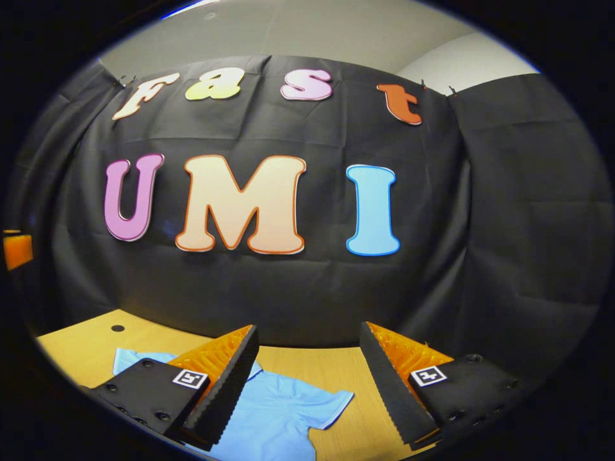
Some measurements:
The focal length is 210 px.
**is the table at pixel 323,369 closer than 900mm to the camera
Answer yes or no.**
yes

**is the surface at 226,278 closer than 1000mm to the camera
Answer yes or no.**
yes

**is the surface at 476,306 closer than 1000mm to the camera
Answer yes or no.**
yes

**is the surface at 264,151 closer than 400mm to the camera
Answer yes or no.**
no

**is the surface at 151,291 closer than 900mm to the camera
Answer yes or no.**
yes

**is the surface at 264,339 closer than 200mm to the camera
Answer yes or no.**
no

